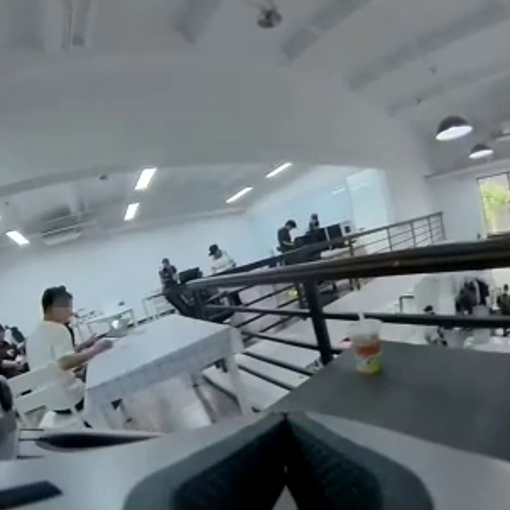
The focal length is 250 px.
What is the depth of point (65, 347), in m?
1.34
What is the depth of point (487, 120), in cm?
424.5
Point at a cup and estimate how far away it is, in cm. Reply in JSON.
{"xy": [363, 333], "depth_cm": 63.0}
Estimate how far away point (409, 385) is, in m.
0.56
